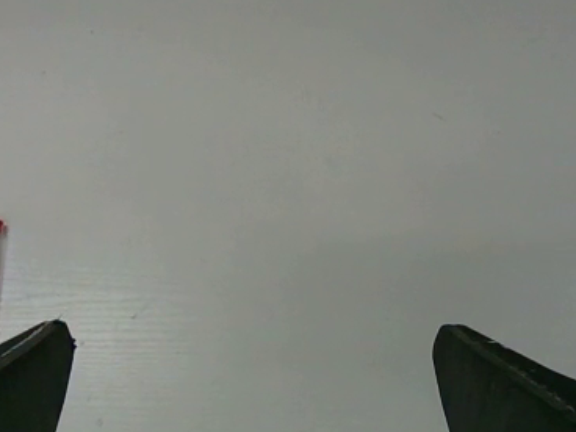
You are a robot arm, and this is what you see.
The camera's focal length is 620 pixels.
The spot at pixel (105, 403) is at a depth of 36 cm.
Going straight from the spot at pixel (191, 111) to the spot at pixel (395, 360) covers 23 cm.
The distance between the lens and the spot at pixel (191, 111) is 46 cm.
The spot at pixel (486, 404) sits 12 cm from the camera.
